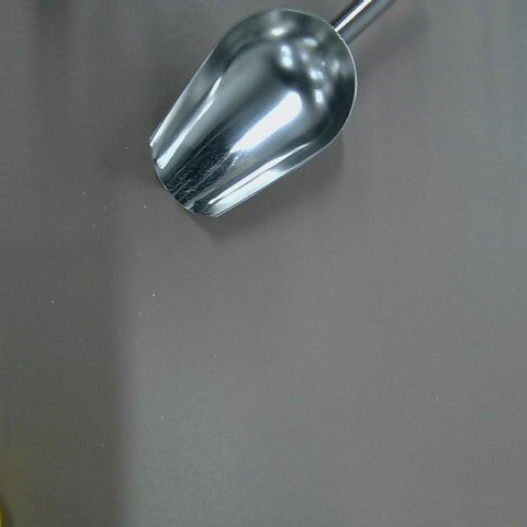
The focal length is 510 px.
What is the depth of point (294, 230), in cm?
36.6
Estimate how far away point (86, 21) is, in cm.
36.0
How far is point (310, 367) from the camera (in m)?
0.366
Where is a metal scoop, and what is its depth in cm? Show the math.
Location: (267, 101)
Edges: (217, 45), (331, 139)
Size in the image = sqrt((331 - 217)^2 + (139 - 45)^2) = 148 px
Real size ≈ 9.6 cm
Distance = focal length * real size / size in the image = 510 * 9.6 / 148 = 33.1 cm
